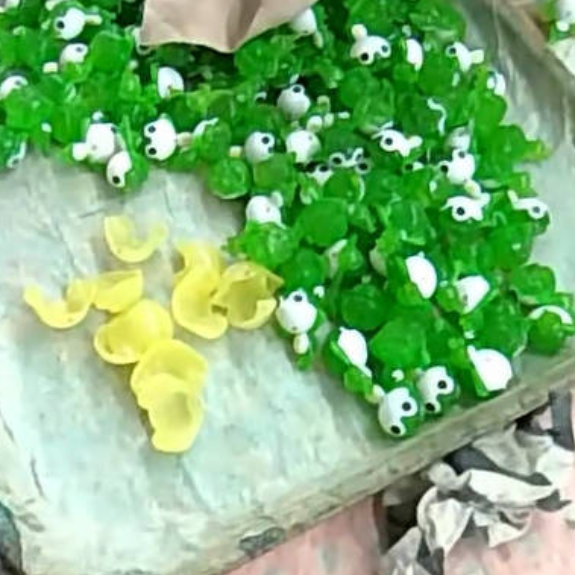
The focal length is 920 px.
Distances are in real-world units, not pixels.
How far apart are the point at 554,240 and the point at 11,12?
239mm

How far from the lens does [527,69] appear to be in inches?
14.81

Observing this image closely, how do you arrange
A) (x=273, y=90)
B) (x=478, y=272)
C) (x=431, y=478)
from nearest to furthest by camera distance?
(x=431, y=478), (x=478, y=272), (x=273, y=90)

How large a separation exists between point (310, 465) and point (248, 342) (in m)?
0.05

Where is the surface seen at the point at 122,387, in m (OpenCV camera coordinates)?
(-0.054, 0.032, 0.306)

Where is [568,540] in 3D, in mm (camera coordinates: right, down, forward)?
(88, 78, 298)

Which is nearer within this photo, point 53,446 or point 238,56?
point 53,446

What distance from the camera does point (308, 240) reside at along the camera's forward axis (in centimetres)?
32.4

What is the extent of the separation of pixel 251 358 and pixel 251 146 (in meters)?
0.08

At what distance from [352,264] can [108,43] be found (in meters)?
0.13

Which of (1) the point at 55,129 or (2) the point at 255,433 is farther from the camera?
(1) the point at 55,129

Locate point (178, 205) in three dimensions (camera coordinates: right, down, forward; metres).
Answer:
(-0.041, -0.031, 0.344)

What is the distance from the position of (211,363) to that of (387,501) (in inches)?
2.83

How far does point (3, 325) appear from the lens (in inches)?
12.35

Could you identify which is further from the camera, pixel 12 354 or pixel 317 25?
pixel 317 25

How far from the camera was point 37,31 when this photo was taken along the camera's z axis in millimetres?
369

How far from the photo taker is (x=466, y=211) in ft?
1.07

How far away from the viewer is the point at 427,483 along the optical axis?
286 mm

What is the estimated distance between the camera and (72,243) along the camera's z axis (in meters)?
0.33

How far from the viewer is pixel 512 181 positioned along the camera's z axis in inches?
13.79

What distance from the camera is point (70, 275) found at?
1.068 feet

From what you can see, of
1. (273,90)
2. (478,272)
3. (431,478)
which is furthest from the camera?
(273,90)
